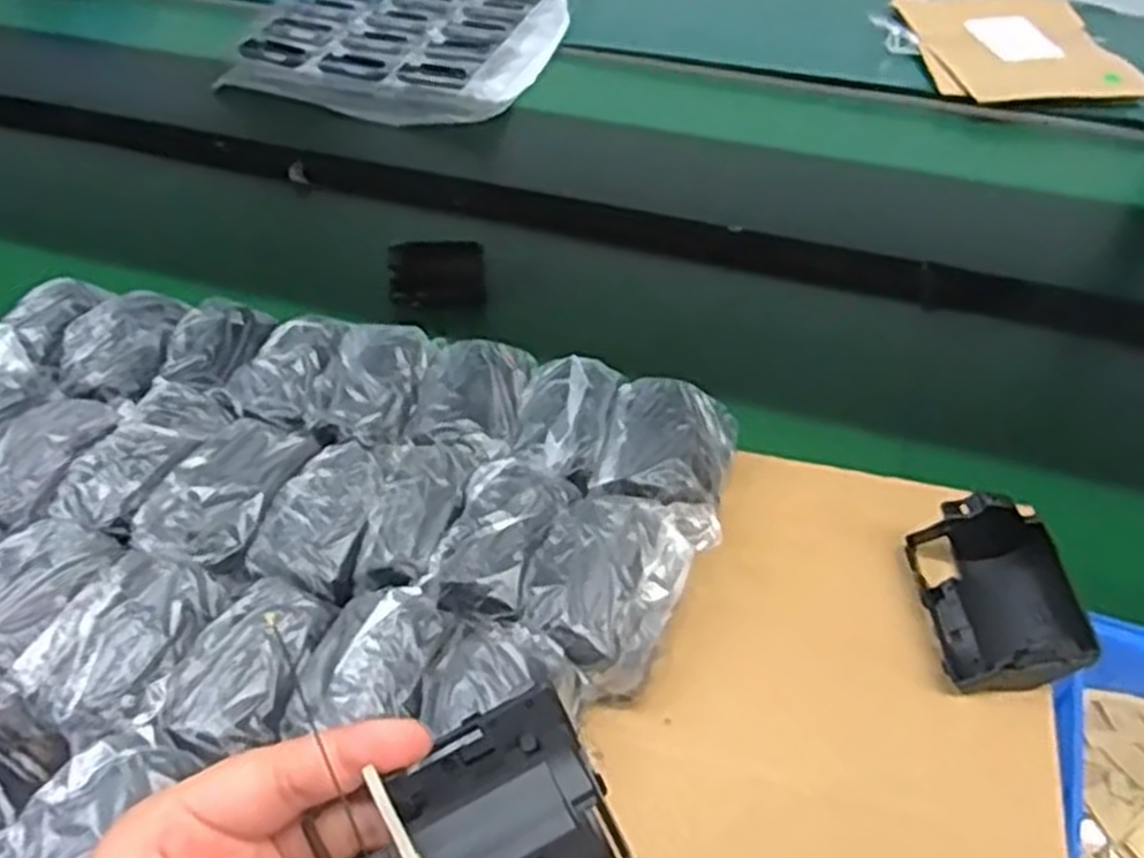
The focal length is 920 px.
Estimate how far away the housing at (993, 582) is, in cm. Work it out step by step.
Endpoints: (967, 495), (1031, 689)
True span ≈ 8.3 cm
Apparent span = √((1031 − 967)² + (689 − 495)²) = 204 px
Distance = focal length × true span / apparent span = 920 × 8.3 / 204 = 37.4 cm
